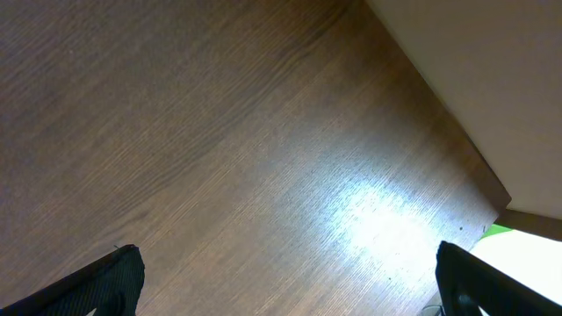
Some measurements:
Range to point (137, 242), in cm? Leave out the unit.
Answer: 32.2
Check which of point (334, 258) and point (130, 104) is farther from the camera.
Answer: point (334, 258)
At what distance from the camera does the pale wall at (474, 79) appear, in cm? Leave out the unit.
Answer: 33.6
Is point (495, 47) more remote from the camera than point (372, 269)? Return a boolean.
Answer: False
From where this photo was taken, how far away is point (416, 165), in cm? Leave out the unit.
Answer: 40.4
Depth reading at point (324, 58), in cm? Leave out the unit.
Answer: 36.2
